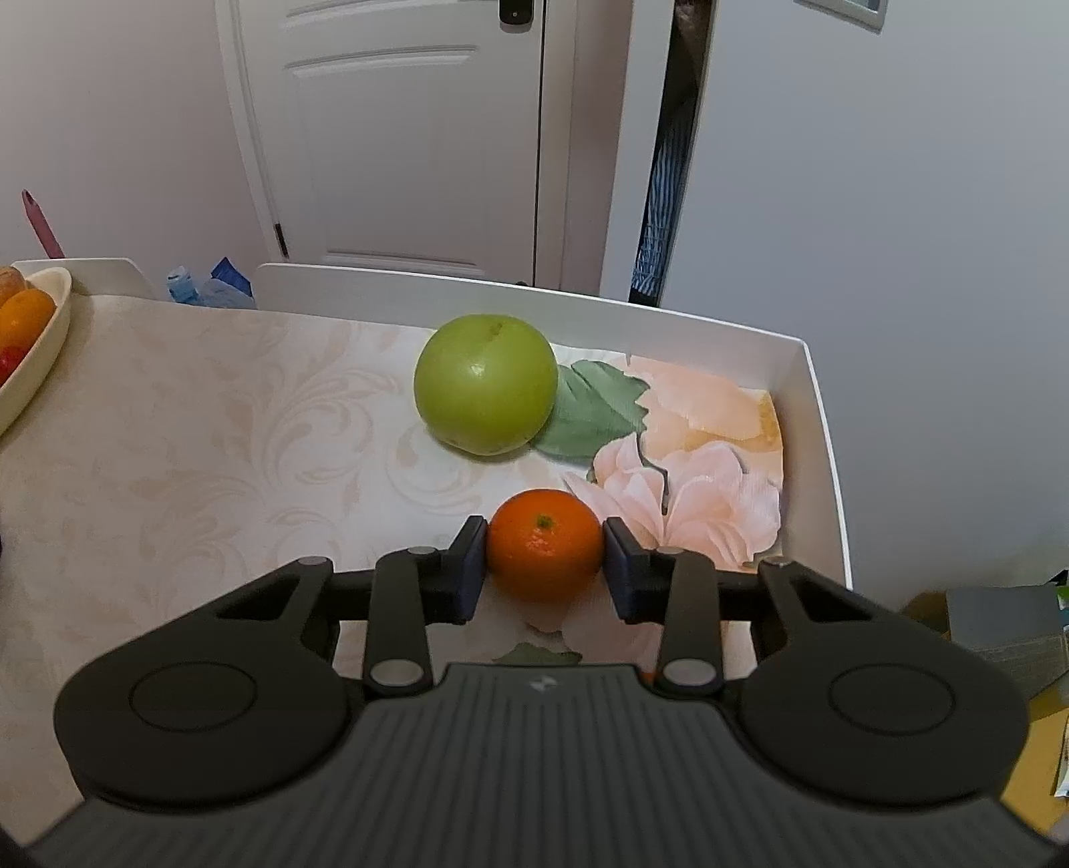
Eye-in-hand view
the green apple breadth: 5.0 centimeters
